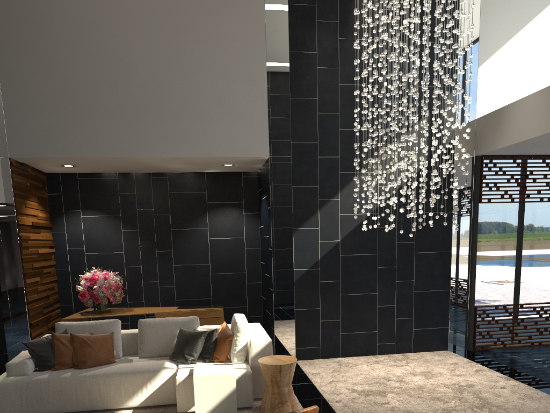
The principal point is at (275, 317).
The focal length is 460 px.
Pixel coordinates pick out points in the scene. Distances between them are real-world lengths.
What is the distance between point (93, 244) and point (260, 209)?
2.65 m

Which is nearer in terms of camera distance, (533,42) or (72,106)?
(72,106)

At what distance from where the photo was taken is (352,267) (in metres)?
6.53

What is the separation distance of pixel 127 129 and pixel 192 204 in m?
1.70

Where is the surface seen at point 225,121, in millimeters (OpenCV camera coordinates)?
(-633, -2530, 5967)

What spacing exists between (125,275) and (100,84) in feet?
9.01

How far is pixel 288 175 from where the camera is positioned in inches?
244

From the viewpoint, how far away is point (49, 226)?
22.6 ft

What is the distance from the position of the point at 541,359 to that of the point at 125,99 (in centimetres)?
643

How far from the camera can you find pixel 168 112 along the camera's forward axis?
5.85 meters

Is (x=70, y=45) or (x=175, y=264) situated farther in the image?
(x=175, y=264)

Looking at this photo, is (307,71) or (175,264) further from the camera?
(175,264)

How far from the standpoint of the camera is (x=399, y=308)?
6733 millimetres

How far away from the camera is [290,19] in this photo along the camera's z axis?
232 inches

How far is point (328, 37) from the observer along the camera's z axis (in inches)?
236

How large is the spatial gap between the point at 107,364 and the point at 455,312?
193 inches

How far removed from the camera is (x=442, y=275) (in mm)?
6753

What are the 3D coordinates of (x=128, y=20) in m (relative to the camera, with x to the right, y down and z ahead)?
(-1.77, -3.60, 5.61)

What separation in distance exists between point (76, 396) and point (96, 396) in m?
0.20

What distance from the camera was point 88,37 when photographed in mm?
5579

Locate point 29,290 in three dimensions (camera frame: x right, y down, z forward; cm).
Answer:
(-320, -36, 604)
